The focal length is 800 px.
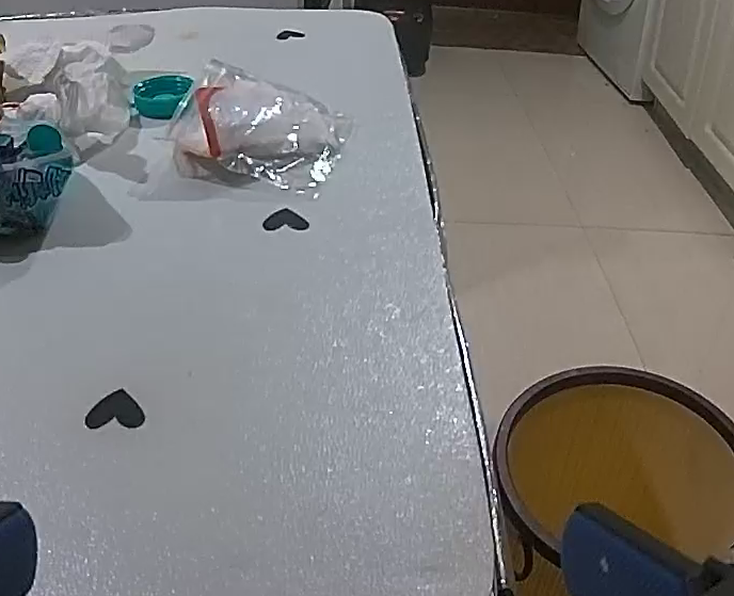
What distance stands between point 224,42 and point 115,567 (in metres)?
0.568

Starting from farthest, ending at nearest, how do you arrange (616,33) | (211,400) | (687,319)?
1. (616,33)
2. (687,319)
3. (211,400)

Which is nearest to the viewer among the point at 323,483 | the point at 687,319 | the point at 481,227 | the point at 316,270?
the point at 323,483

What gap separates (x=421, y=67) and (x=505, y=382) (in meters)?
1.495

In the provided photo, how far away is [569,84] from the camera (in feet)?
8.760

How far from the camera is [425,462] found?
1.088ft

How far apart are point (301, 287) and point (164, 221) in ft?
0.348

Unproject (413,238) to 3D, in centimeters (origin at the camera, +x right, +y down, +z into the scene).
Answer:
(2.7, -3.5, 46.7)

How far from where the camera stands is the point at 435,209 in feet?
1.629

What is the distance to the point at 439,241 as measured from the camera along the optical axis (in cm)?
46.6

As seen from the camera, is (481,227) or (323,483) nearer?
(323,483)

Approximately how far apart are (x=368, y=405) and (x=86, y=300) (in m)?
0.166

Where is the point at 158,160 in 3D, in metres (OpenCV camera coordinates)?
(-0.143, -0.096, 0.533)

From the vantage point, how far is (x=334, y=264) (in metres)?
0.443

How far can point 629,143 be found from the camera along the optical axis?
2.330 m

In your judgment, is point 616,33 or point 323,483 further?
point 616,33

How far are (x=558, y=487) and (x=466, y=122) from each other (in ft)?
5.696

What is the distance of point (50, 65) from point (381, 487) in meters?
0.464

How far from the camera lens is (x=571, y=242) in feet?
6.129

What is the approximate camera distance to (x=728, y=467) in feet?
2.229

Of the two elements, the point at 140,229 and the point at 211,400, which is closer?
the point at 211,400

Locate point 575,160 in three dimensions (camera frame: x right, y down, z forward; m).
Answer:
(0.600, -0.394, 2.208)

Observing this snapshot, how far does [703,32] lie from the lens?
2.037 metres
